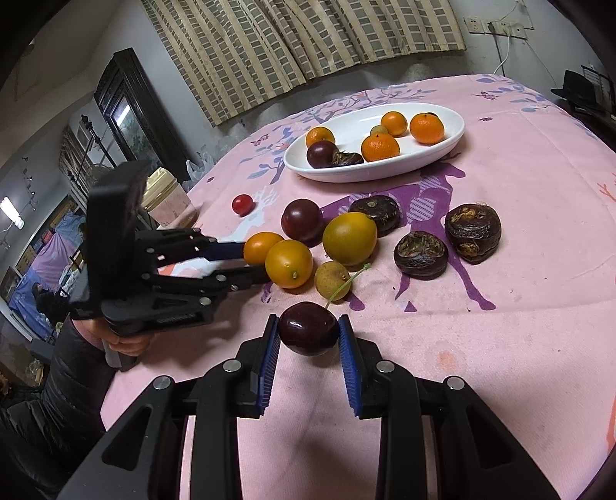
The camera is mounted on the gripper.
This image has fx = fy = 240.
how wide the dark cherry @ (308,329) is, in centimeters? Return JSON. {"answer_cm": 3.0}
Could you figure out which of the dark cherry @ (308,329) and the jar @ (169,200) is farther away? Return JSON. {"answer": "jar"}
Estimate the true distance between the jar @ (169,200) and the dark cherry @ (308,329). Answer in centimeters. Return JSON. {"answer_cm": 37.3}
